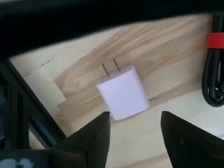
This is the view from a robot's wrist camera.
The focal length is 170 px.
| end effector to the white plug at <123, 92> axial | 6.3 centimetres |
